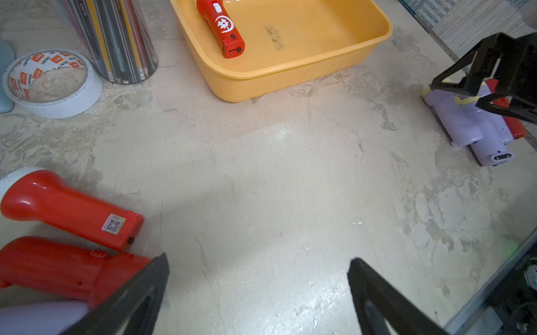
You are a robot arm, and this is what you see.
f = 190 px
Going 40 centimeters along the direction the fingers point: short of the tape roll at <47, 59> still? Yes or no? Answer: no
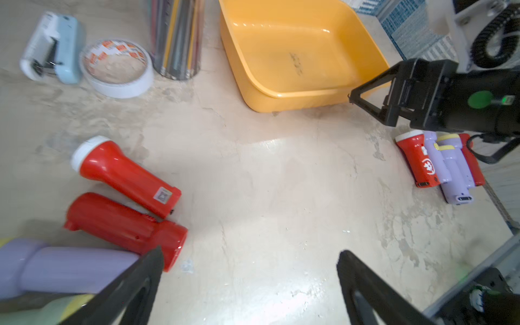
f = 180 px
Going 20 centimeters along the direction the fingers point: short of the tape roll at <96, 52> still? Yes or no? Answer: yes
